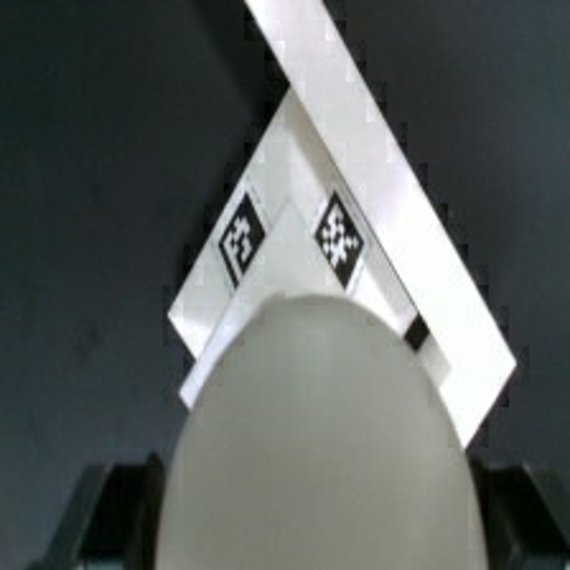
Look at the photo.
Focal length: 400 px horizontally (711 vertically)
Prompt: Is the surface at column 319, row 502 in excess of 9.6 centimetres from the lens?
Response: no

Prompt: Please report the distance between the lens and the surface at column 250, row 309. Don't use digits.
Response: fourteen centimetres

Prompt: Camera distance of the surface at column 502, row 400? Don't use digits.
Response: twenty-one centimetres

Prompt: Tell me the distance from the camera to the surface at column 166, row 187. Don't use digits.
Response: twenty centimetres

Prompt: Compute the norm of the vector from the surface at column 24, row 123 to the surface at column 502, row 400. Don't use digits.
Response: twenty-five centimetres

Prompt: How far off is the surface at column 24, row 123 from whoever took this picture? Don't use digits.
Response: nineteen centimetres

